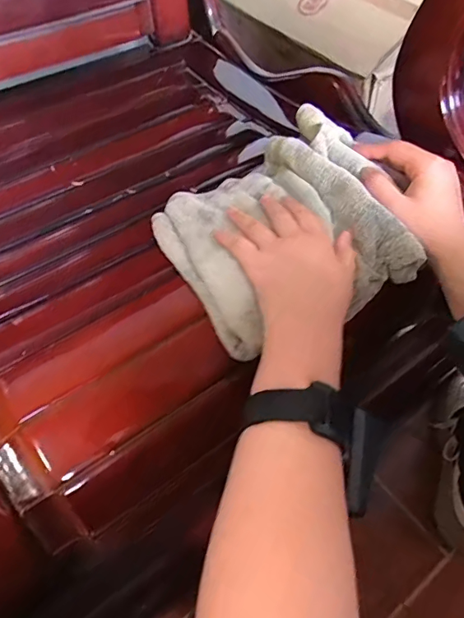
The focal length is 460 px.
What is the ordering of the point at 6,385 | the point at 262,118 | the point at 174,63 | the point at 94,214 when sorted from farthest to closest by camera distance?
the point at 174,63
the point at 262,118
the point at 94,214
the point at 6,385

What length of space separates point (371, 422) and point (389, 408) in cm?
3.2

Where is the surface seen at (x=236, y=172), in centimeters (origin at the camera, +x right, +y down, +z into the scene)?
(0.5, -15.4, 51.8)

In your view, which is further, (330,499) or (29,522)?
(29,522)

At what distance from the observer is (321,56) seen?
837 mm

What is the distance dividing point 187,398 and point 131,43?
0.616 m

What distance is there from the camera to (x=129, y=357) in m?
0.356

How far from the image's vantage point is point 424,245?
0.380 metres

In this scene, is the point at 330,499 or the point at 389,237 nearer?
the point at 330,499

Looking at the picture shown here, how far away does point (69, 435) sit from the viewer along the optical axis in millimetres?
325

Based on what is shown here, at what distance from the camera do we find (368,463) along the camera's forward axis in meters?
0.635

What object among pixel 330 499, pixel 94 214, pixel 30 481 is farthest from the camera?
pixel 94 214

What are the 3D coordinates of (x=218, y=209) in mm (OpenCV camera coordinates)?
(-13, -94, 435)

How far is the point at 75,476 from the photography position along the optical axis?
0.315 meters

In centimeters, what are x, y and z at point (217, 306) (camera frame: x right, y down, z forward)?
(-1.1, -0.2, 35.7)

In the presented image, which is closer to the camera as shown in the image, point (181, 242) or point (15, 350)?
point (15, 350)

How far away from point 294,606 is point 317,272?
0.740 feet

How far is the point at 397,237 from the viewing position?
380 mm

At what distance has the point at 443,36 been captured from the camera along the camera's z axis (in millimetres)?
491

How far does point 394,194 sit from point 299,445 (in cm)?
24.5

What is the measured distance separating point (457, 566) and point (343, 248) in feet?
1.563

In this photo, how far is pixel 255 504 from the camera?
22.7cm

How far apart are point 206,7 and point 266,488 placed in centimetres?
74.7
